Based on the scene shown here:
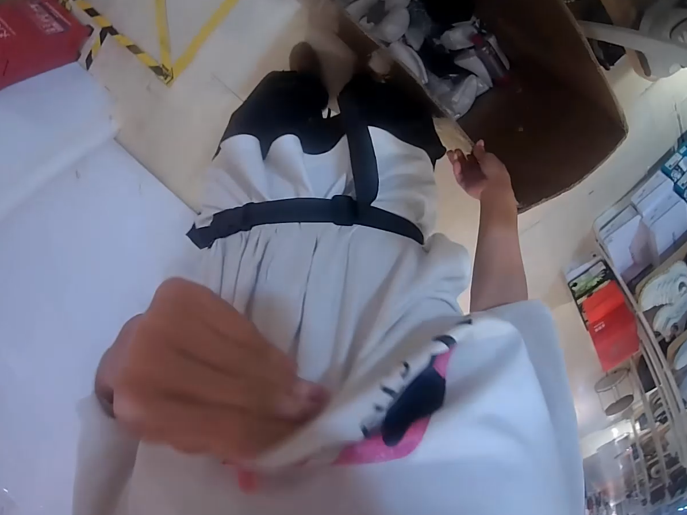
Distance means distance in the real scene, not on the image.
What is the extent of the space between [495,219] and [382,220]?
206 mm

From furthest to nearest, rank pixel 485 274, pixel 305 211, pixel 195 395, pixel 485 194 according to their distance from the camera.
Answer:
pixel 485 194
pixel 485 274
pixel 305 211
pixel 195 395

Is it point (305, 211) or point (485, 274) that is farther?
point (485, 274)

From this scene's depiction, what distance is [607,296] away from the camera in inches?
47.61

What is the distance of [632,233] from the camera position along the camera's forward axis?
1.104 m

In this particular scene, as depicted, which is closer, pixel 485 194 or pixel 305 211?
pixel 305 211

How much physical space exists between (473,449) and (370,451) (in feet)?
0.197

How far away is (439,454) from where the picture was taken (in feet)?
0.528

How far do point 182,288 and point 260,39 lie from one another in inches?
46.42

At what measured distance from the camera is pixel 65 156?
0.940 m

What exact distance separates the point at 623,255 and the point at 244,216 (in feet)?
4.932

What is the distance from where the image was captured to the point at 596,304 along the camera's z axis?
1242mm

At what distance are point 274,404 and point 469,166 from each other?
0.562m

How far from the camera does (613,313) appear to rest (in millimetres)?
1192

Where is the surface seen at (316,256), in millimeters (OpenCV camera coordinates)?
(-22, -1, 281)

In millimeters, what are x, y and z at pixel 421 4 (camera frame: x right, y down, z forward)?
(266, -760, 858)

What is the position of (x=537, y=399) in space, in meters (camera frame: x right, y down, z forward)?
(0.136, 0.099, 0.203)

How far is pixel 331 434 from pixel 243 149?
1.005 feet

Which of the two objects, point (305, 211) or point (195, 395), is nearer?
point (195, 395)

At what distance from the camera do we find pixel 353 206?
1.101 feet

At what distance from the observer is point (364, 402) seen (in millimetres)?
146

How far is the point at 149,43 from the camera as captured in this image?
38.22 inches

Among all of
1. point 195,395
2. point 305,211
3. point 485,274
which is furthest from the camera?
point 485,274
